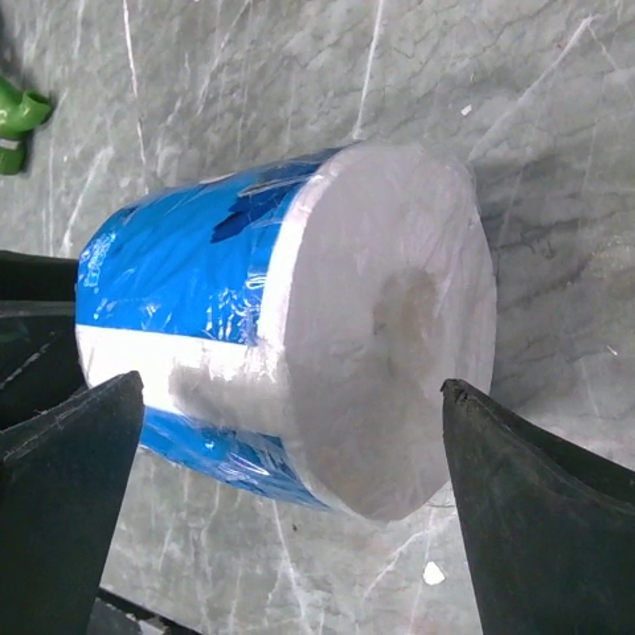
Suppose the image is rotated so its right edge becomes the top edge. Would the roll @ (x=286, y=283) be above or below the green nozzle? Above
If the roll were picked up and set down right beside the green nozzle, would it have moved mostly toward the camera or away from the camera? Away from the camera
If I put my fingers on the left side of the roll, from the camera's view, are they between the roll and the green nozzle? Yes
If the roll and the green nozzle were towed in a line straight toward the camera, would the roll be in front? Yes
